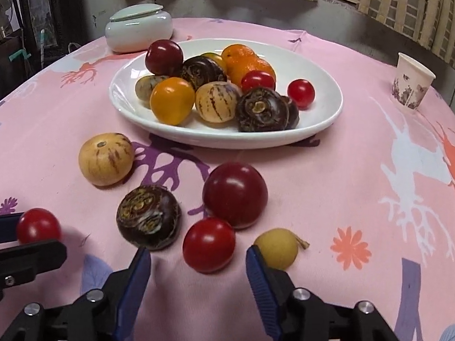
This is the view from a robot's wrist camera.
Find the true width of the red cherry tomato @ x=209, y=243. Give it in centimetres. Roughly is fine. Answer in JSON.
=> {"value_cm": 3}
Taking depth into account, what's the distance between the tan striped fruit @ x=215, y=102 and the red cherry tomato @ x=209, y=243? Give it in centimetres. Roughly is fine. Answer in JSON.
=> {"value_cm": 11}
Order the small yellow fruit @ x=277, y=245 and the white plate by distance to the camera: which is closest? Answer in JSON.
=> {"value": "small yellow fruit"}
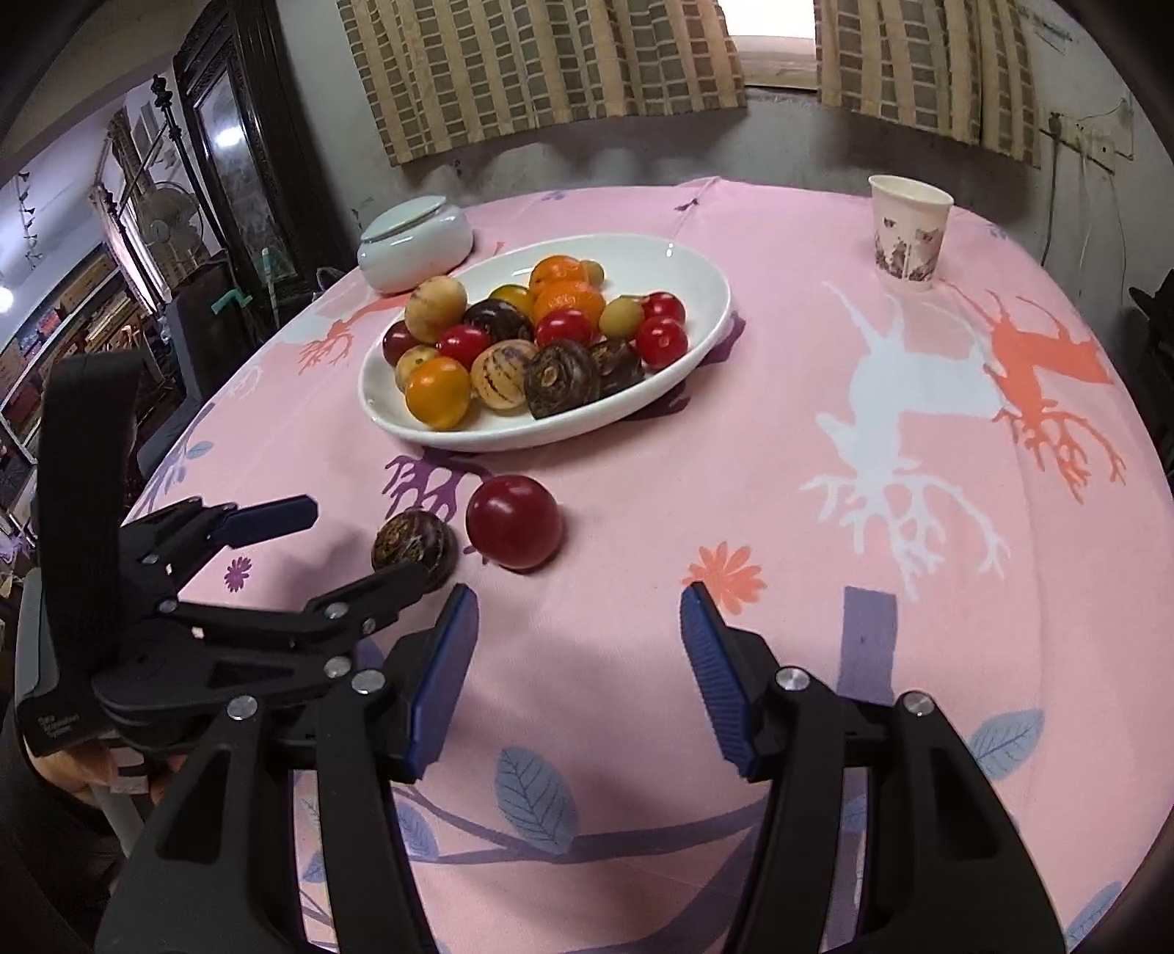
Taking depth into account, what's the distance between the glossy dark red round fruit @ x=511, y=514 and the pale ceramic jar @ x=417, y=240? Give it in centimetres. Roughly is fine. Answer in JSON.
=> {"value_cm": 39}
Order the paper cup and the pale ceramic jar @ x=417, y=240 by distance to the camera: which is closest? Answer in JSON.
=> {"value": "paper cup"}
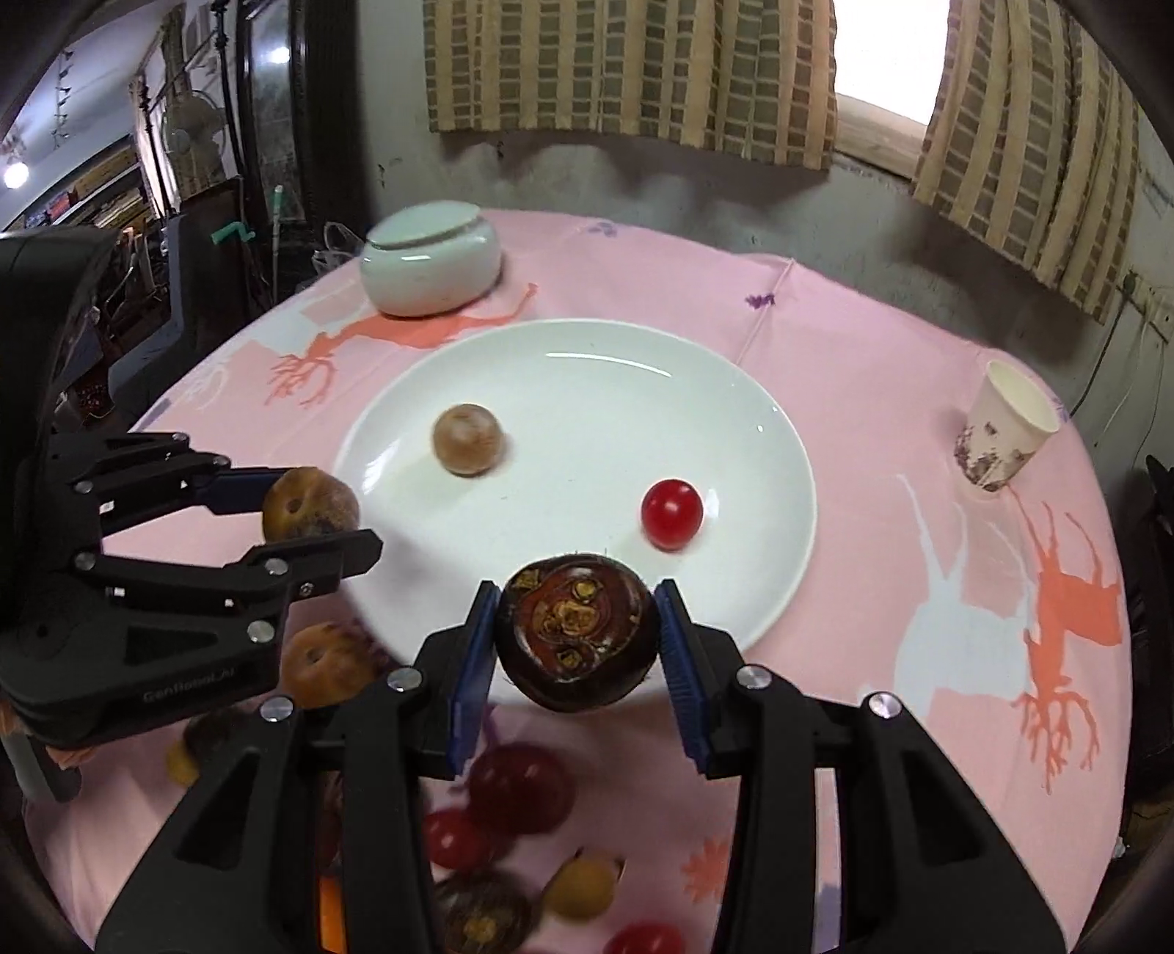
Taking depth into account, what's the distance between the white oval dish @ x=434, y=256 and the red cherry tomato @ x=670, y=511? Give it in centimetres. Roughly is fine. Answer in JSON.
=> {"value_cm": 30}
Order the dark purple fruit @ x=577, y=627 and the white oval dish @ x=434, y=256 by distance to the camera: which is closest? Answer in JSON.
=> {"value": "dark purple fruit"}
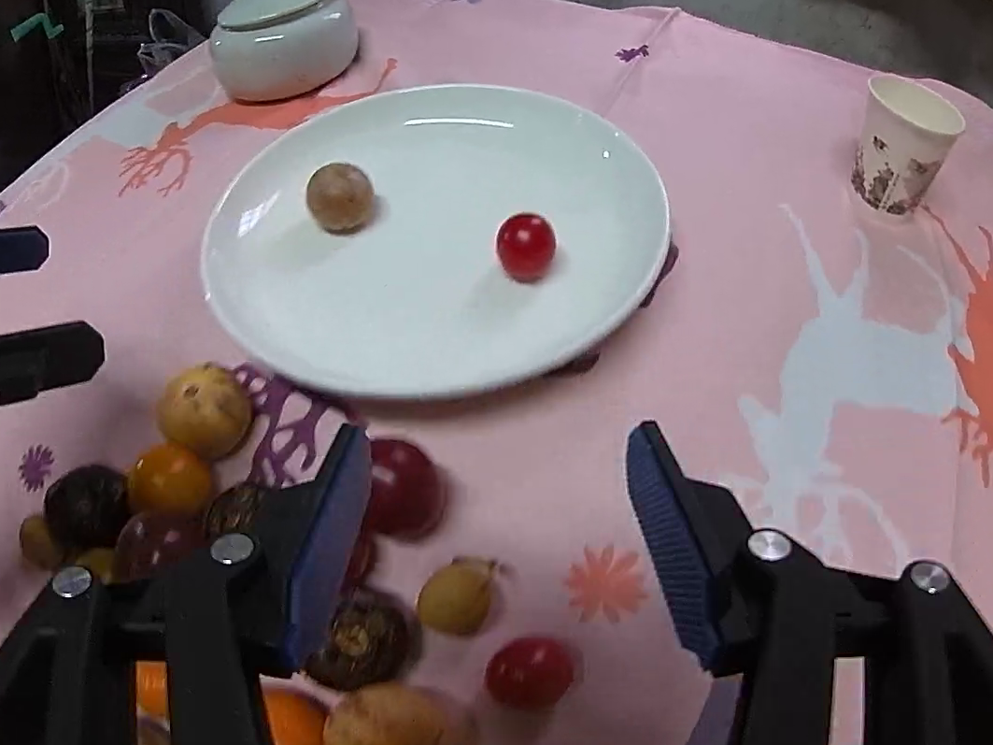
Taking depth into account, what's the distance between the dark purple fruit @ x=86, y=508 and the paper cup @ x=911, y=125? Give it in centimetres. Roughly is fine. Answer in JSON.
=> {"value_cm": 47}
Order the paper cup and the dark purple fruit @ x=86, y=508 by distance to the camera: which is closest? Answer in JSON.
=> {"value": "dark purple fruit"}
